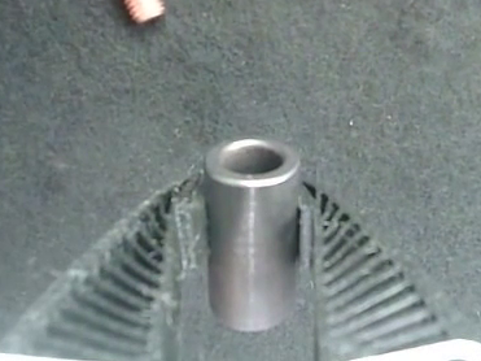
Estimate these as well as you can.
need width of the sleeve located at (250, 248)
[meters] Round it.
I'd put it at 0.02 meters.
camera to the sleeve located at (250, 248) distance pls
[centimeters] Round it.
That's 11 centimeters.
